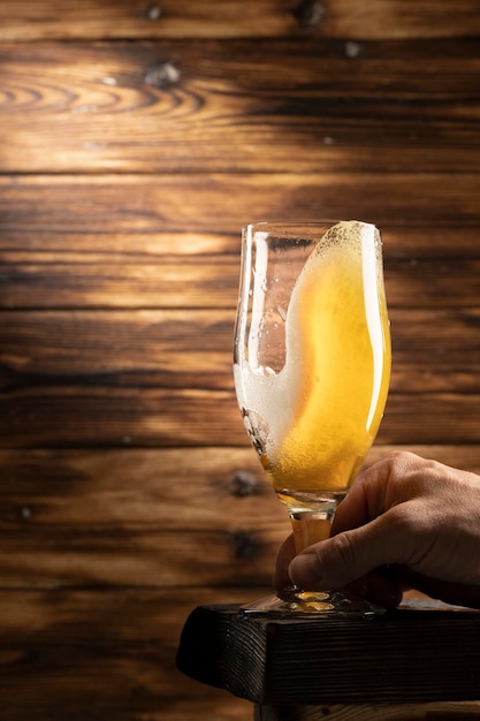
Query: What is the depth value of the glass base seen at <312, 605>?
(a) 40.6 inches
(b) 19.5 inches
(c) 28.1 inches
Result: (c) 28.1 inches
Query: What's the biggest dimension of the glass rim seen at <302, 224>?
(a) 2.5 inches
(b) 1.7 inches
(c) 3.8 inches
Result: (a) 2.5 inches
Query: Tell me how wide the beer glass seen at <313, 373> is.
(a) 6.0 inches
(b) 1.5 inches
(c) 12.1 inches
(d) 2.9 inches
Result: (d) 2.9 inches
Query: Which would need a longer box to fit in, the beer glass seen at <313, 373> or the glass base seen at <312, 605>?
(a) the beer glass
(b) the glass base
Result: (a) the beer glass
